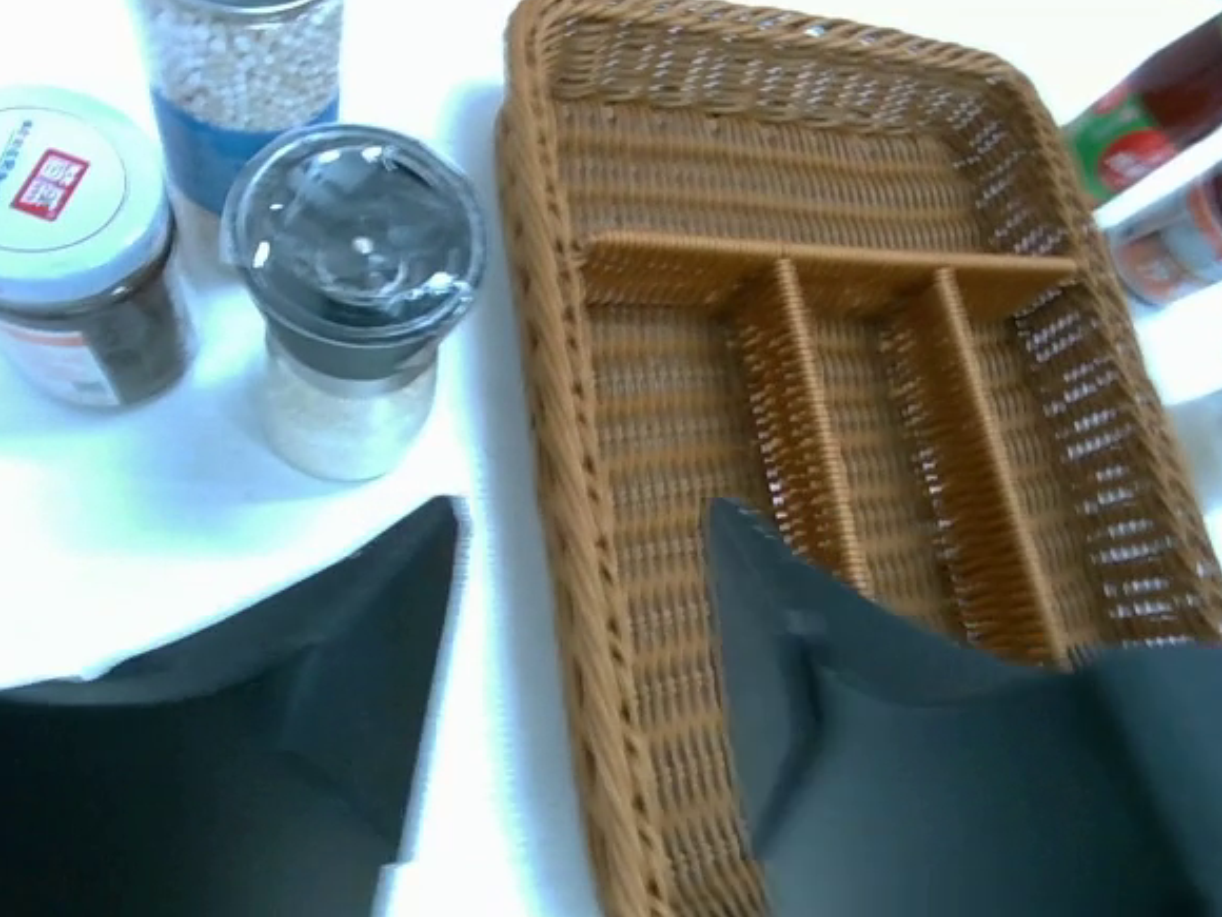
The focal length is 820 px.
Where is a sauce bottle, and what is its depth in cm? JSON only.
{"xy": [1180, 95], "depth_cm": 40.6}
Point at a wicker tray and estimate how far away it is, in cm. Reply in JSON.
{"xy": [820, 298], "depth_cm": 37.6}
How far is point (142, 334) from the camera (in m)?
0.251
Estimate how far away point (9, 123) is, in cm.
21.5
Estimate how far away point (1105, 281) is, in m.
0.395
